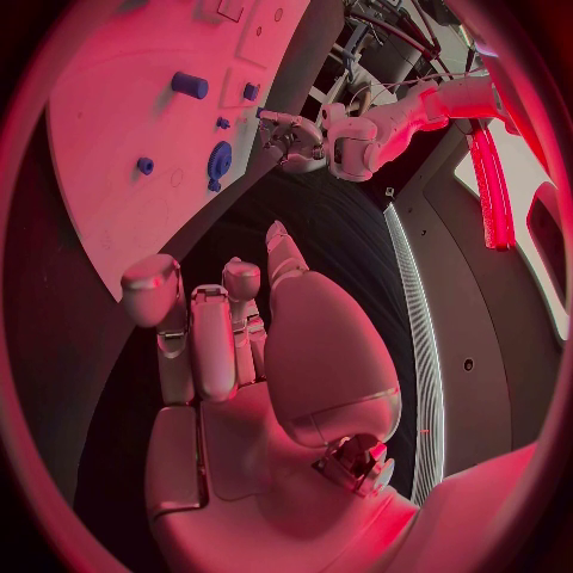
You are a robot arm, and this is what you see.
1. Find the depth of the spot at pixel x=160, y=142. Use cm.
The depth is 11.9 centimeters.
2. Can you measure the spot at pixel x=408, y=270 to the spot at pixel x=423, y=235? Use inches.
Around 19.6 inches.
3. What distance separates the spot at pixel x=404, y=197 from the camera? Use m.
2.228 meters.
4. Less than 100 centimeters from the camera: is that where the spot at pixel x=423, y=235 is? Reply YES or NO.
NO.
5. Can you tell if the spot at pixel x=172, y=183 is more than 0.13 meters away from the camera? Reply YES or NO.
YES.
